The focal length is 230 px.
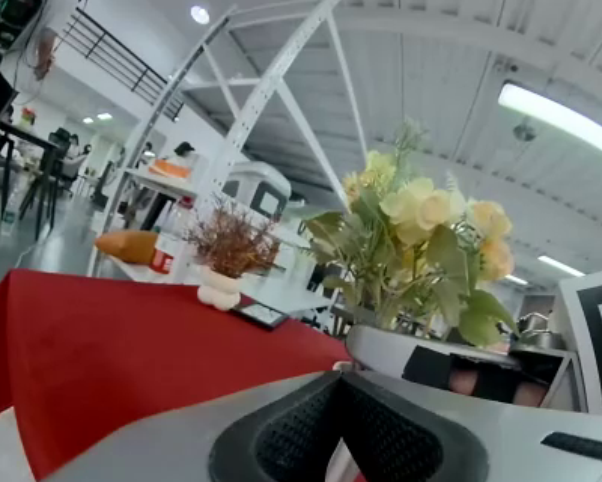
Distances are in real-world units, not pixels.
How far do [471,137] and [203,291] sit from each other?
9.492ft

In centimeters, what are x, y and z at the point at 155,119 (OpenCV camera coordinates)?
(-64.0, -52.9, 87.7)

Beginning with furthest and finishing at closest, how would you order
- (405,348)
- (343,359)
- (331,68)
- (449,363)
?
(331,68), (343,359), (405,348), (449,363)

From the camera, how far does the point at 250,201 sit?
0.97 meters

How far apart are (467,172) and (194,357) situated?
352.2 centimetres

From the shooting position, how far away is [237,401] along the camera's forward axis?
0.246 feet

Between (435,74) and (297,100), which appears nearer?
(297,100)

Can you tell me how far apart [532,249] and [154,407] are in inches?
216.85

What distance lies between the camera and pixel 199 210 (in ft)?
1.87

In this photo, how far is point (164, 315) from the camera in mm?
375

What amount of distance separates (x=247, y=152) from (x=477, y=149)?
2.54 meters

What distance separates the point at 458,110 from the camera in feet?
5.92

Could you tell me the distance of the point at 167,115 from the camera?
505.2 cm

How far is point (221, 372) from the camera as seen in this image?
0.911ft

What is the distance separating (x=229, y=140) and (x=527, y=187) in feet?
11.45

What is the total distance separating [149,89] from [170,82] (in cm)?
509.9

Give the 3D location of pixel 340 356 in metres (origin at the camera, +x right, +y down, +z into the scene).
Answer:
(0.088, 0.268, 0.482)

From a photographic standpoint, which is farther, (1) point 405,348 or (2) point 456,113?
(2) point 456,113

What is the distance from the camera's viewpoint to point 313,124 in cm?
155.8

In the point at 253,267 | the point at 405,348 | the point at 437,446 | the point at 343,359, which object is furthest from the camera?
the point at 253,267

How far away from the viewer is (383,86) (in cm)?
202.3

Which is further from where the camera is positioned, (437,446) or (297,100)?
(297,100)

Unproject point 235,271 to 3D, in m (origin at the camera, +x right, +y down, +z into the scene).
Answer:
(-0.151, 0.069, 0.518)
